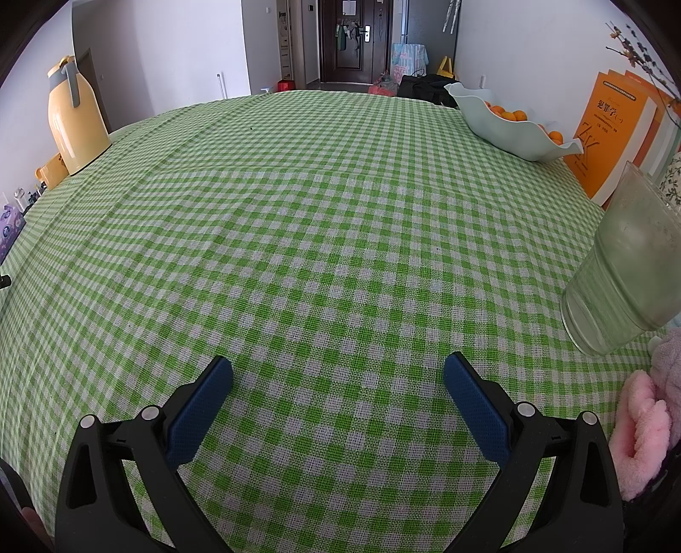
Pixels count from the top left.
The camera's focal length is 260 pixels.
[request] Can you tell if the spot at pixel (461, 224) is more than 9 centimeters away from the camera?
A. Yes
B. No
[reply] A
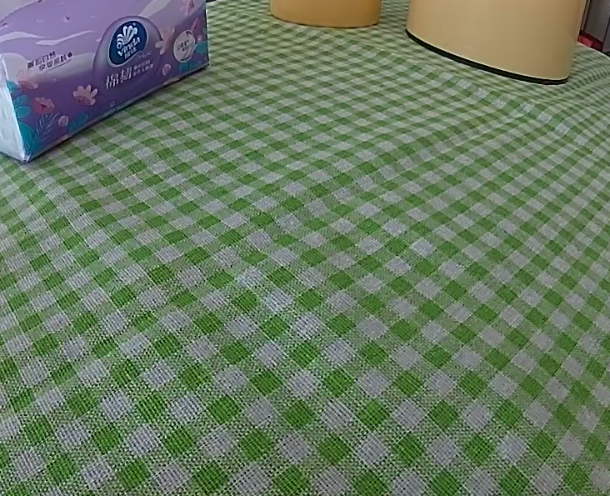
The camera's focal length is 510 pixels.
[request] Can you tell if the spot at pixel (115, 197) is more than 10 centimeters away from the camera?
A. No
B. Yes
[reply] B
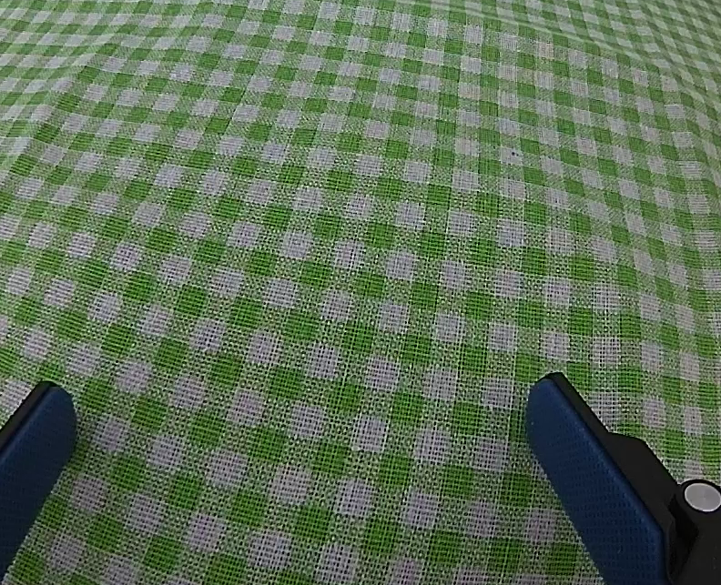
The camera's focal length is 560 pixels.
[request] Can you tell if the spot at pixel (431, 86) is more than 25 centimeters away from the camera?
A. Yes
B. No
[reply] B
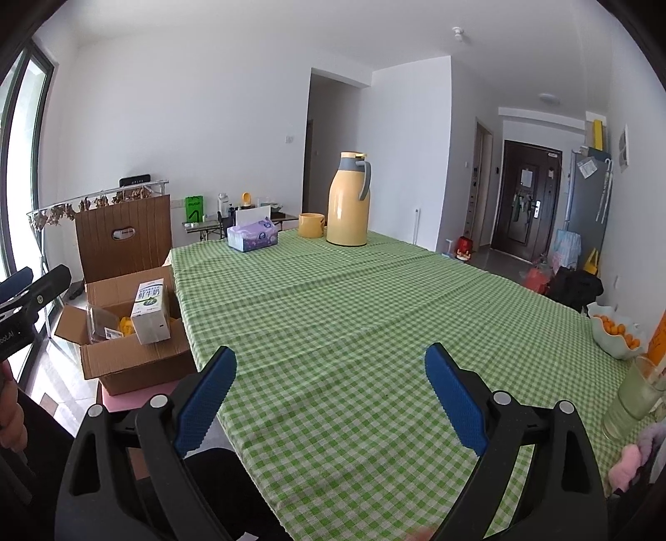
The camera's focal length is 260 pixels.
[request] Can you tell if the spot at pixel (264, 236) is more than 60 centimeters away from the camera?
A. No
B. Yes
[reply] B
